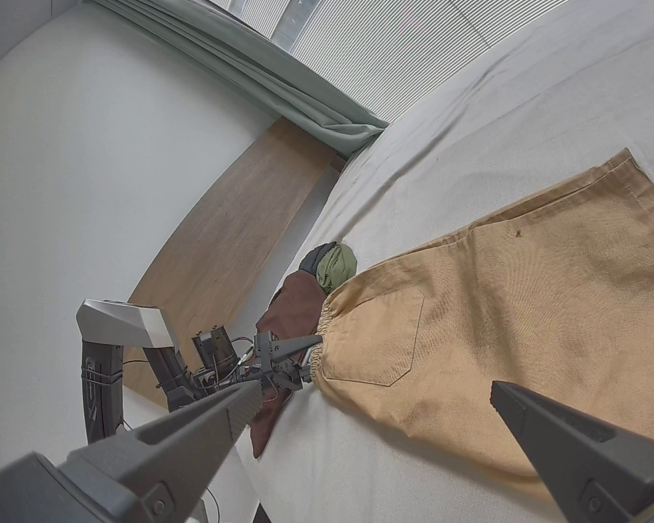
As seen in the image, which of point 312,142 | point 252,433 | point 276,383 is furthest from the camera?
point 312,142

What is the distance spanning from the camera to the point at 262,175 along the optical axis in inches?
45.98

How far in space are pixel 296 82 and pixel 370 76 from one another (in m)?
0.365

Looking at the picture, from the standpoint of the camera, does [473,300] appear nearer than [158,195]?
Yes

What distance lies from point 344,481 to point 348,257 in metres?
0.413

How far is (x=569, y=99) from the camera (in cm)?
20.7

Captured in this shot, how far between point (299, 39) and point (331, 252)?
1.134 metres

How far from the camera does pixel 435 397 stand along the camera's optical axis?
0.173m

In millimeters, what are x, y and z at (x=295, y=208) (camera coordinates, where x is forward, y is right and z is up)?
(1197, -153, 252)

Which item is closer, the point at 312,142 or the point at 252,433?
the point at 252,433

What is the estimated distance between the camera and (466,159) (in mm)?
370

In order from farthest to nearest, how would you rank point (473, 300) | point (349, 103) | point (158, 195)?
point (349, 103) → point (158, 195) → point (473, 300)

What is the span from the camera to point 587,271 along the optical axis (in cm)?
12.5

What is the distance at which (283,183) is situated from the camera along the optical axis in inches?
47.44

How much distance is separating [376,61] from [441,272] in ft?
3.789

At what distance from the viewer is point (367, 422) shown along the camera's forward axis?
26.2cm

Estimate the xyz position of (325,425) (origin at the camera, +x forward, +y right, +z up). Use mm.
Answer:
(323, -11, -236)

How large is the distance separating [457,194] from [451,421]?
31.8 centimetres

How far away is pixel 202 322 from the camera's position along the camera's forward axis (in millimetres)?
892

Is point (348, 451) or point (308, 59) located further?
point (308, 59)

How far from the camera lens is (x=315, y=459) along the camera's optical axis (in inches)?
11.60

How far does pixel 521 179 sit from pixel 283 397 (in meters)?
0.537

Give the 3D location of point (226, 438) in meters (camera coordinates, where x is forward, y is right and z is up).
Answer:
(0.071, -0.036, -0.057)
